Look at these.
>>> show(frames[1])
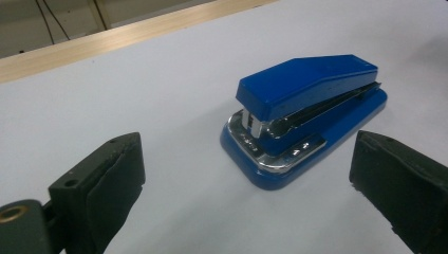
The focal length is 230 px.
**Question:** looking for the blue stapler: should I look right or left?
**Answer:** Right.

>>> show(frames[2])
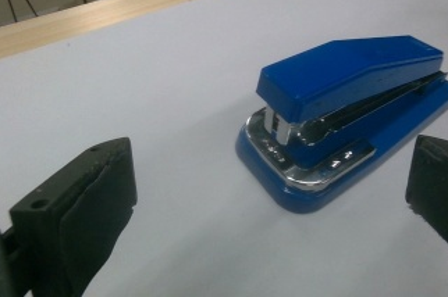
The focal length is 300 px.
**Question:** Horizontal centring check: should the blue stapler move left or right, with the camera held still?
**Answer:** Left.

